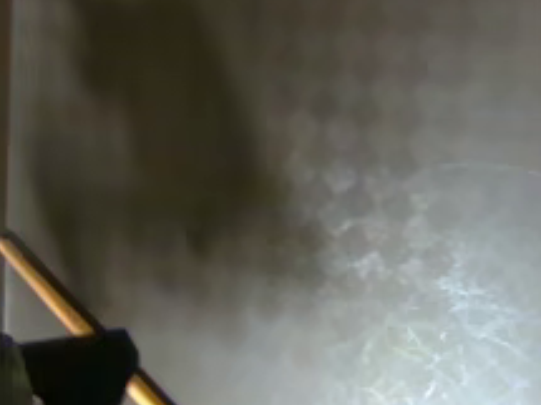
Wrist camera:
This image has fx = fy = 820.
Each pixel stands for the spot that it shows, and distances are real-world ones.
[request] How far does pixel [353, 290] sit from pixel [36, 350]?
[reply] 11.7 cm.
[request] Measure pixel [18, 250] to pixel [26, 225], straight line.
[reply] 1.2 cm.
[request] Let me check the distance from pixel [366, 189] to pixel [439, 96].
[reply] 4.8 cm.
[request] Could you estimate how far pixel [36, 350] is from the camera?
[reply] 28.4 cm.
[request] Work out how far pixel [439, 96] is from the camera's viewpoint.
[reply] 29.7 cm.
[request] How much extra depth does pixel [18, 250] have over pixel [353, 290]?
[reply] 8.2 cm.
[request] whats closer to the camera pixel [26, 225] or pixel [366, 189]
[reply] Pixel [366, 189].
